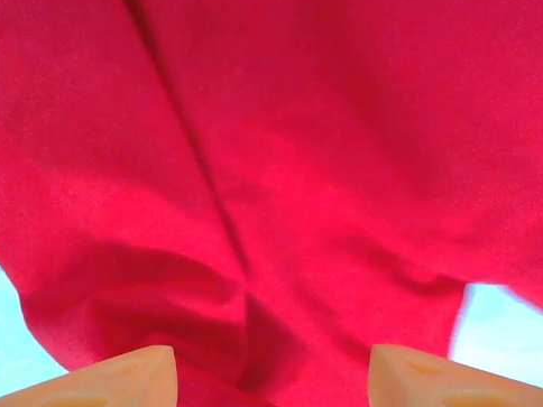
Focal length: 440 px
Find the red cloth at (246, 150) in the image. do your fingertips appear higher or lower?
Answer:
lower
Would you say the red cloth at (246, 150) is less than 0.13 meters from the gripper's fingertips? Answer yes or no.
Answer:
yes
